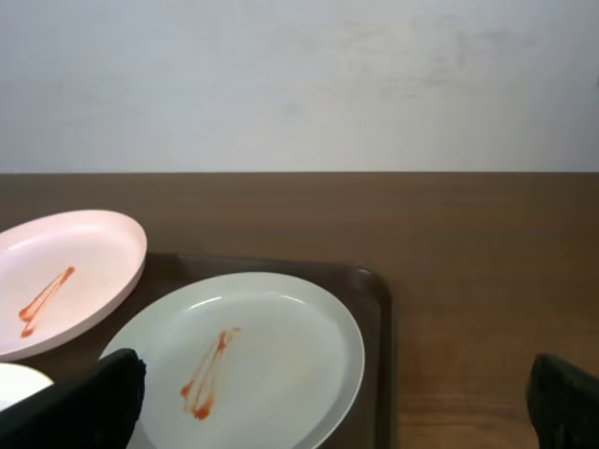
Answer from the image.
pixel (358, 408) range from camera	27.2 cm
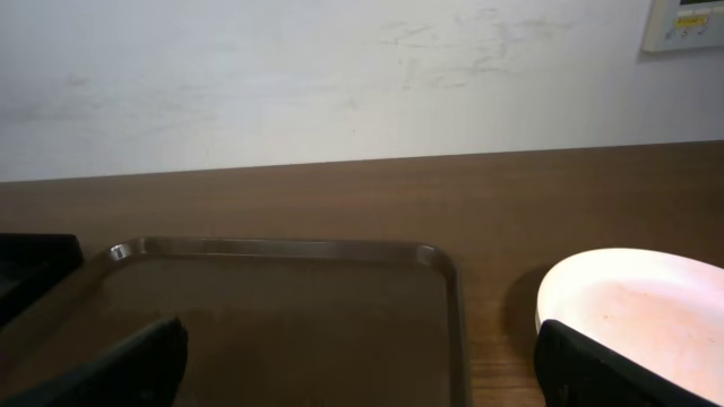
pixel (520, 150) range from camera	61.1 cm
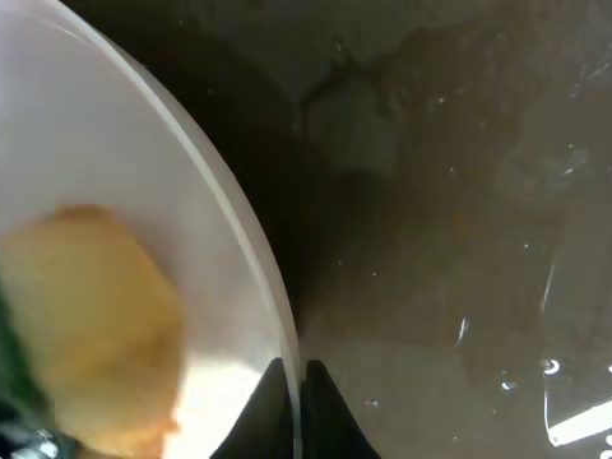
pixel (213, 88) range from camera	10.1 cm
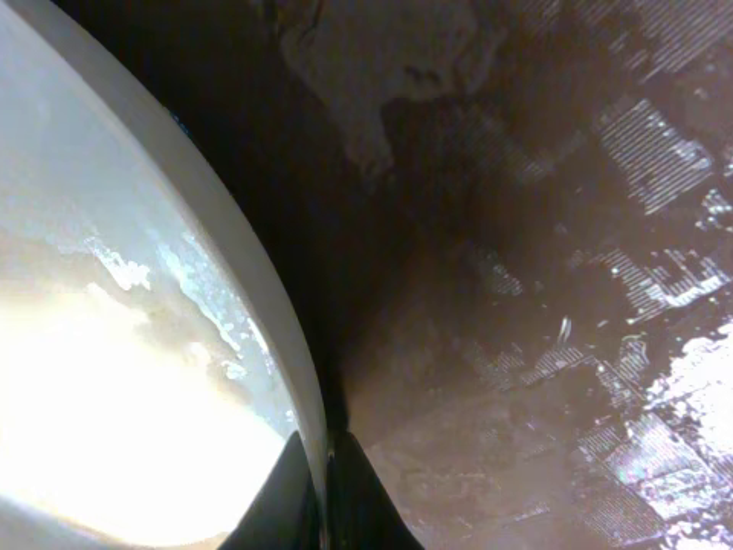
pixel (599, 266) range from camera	7.7 cm
